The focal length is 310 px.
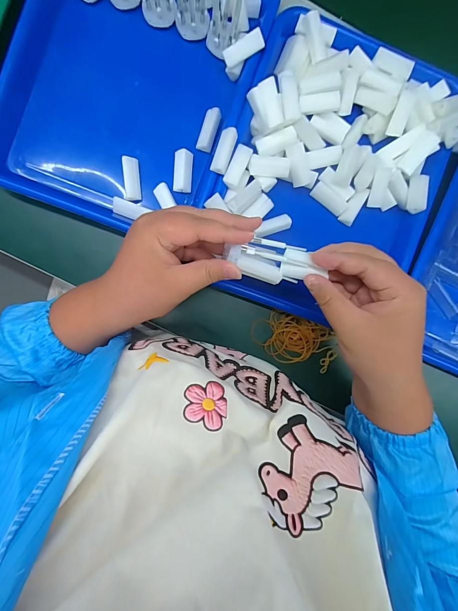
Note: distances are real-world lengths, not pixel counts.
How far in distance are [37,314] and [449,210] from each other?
46.6cm

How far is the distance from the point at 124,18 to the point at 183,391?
424mm

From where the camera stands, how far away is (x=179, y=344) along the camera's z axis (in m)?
0.275

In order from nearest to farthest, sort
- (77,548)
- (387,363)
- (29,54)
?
(77,548) → (387,363) → (29,54)

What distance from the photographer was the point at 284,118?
339mm

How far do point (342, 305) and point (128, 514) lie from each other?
21.8cm

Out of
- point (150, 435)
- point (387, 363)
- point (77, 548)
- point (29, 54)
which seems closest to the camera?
point (77, 548)

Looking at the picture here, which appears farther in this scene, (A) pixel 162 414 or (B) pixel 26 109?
(B) pixel 26 109

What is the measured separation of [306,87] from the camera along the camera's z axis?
1.144ft

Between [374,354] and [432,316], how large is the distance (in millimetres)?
197

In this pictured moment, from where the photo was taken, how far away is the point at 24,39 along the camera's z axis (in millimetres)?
336

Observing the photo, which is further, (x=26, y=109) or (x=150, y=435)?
(x=26, y=109)

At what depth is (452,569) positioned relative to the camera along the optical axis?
0.289 metres

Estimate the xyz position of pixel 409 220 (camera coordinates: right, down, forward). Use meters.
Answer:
(0.220, -0.103, 0.381)

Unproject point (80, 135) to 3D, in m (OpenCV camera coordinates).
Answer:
(-0.182, -0.208, 0.384)

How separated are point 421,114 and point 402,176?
0.067 metres

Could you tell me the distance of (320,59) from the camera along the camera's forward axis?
0.353 meters

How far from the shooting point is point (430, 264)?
38.6 centimetres

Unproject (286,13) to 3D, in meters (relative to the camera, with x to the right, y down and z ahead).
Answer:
(0.064, -0.329, 0.353)

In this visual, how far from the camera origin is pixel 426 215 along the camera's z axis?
1.222ft

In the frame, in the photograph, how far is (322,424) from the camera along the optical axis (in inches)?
9.42
